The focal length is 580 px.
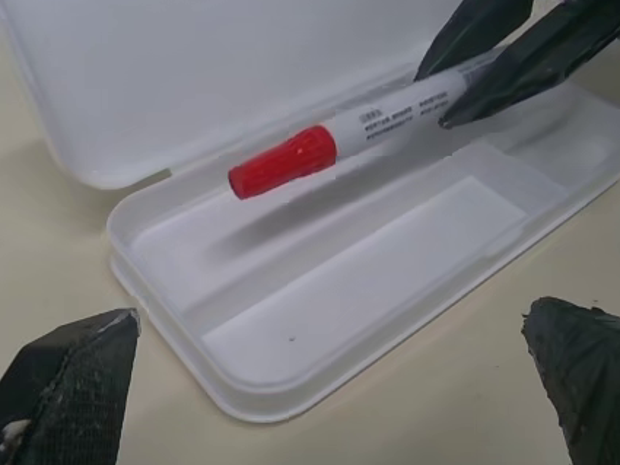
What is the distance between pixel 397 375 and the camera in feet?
0.540

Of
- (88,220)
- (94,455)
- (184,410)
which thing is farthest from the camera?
(88,220)

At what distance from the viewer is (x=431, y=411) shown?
6.16 inches

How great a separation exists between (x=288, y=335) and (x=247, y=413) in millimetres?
27

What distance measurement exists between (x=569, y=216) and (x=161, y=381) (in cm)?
15.4

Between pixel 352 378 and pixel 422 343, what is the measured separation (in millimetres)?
25

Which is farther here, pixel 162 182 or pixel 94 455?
pixel 162 182

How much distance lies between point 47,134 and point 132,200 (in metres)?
0.033

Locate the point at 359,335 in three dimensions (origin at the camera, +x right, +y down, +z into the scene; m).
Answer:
(0.014, 0.029, 0.163)

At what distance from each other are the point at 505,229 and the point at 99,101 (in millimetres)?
140

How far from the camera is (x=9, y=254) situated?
188 millimetres

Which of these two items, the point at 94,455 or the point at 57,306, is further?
the point at 57,306

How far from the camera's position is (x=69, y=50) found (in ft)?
0.564

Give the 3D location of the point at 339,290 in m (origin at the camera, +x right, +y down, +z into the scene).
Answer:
(0.009, 0.019, 0.183)

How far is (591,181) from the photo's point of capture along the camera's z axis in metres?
0.217

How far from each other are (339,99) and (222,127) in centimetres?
5.4

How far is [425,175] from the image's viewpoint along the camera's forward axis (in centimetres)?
22.3

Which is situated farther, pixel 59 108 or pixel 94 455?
pixel 59 108

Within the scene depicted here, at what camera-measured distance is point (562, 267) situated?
0.647 feet

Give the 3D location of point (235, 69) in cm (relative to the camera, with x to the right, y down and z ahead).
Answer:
(-2.6, -5.7, 20.8)

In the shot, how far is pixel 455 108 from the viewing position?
0.667 feet

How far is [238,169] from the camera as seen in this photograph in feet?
0.573

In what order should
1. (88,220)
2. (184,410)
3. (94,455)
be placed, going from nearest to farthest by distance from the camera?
(94,455) < (184,410) < (88,220)
